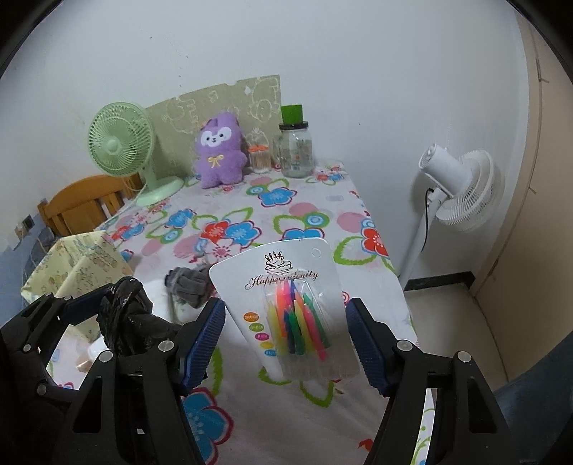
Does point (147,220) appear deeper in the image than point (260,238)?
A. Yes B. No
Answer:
A
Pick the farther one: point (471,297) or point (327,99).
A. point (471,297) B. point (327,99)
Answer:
A
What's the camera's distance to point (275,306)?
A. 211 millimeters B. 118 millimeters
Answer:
B
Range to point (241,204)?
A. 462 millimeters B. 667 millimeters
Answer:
A
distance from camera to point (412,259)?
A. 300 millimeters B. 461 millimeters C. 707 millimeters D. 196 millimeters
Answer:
C
